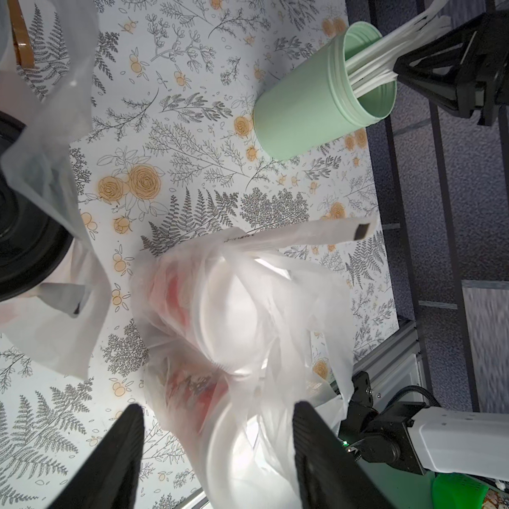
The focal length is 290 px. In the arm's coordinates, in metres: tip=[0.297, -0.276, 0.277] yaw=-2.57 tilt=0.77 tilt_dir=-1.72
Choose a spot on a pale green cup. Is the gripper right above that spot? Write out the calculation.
Pale green cup: at (310, 110)
Spot straight below the gripper: (88, 321)
Offset right in the image ≈ 0.221 m
Offset up in the image ≈ 0.230 m
Image right, in the arm's axes = (cos(yaw), sin(yaw)) = (cos(-2.57), sin(-2.57)) = (-0.841, -0.541)
Image up, in the arm's axes = (-sin(yaw), cos(yaw)) = (0.541, -0.841)
Move = offset right × image right + offset up × image up = 0.221 × (-0.841, -0.541) + 0.230 × (0.541, -0.841) = (-0.061, -0.313) m
Target = tip + move = (0.297, -0.276) + (-0.061, -0.313) = (0.236, -0.589) m
Length of the move = √((-0.061)² + (-0.313)²) = 0.319 m
Lined up (within 0.02 m)? 0.319 ≥ 0.02, so no
